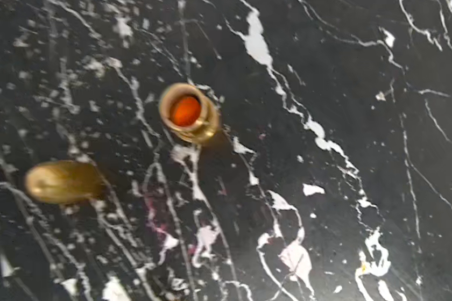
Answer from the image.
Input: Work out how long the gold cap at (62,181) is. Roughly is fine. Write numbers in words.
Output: four centimetres
